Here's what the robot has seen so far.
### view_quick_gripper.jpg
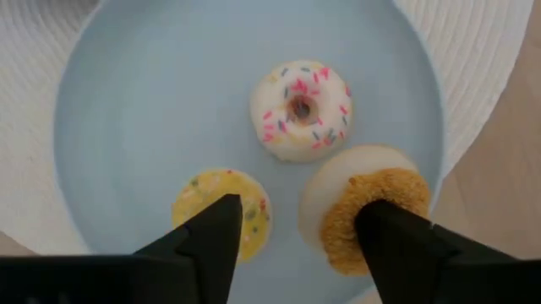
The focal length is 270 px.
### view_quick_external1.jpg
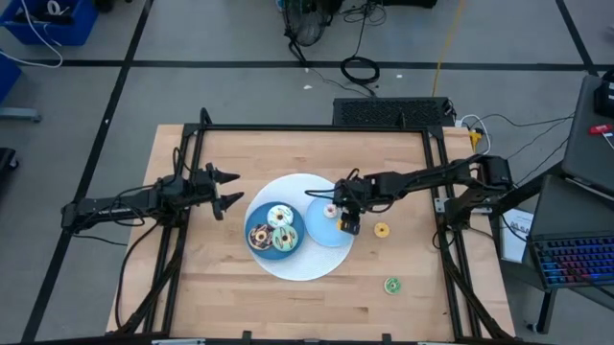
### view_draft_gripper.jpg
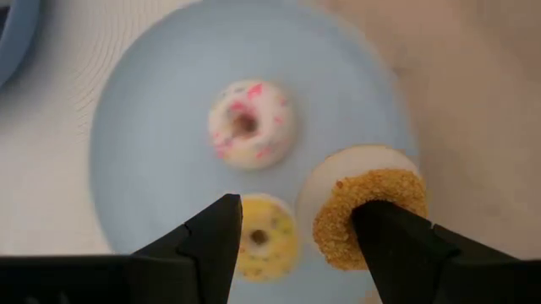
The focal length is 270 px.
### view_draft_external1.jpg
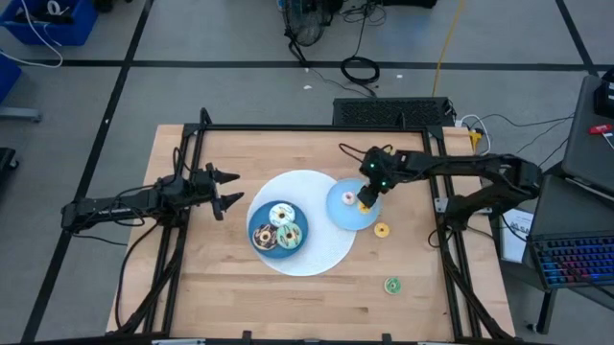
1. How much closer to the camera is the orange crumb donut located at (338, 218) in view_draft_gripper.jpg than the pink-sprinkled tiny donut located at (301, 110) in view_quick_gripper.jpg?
2.9 centimeters
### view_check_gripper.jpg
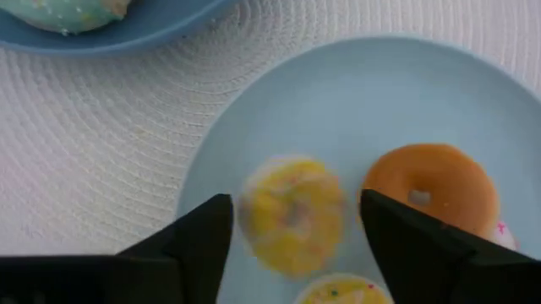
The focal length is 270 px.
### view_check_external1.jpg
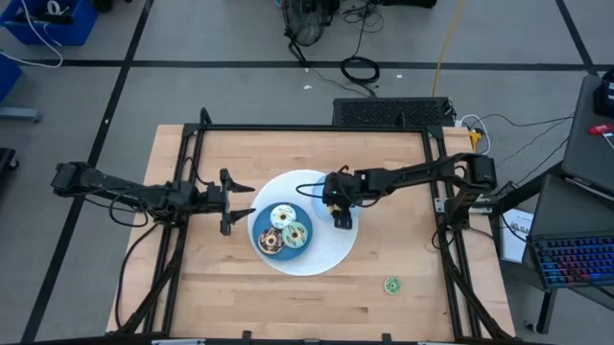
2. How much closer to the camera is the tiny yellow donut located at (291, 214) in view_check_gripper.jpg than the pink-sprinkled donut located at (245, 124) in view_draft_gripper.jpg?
3.4 centimeters
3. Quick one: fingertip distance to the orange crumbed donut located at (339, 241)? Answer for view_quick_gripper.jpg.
2.3 centimeters
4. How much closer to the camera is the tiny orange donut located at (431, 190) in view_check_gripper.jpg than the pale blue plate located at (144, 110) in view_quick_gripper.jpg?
3.3 centimeters
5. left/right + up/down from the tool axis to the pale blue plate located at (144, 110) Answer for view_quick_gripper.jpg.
left: 7.7 centimeters / up: 2.7 centimeters
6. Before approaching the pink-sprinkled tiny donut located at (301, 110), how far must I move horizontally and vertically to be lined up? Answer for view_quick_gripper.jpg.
right: 0.3 centimeters / up: 3.0 centimeters
